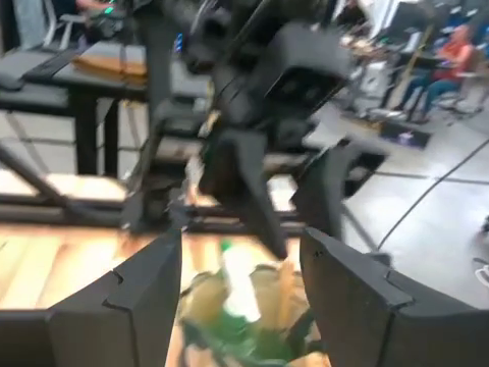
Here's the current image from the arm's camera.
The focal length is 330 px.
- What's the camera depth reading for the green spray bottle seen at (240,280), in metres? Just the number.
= 0.350
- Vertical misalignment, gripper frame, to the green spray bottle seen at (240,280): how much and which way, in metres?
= down: 0.162
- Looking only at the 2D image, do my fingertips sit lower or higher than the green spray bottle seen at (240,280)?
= higher
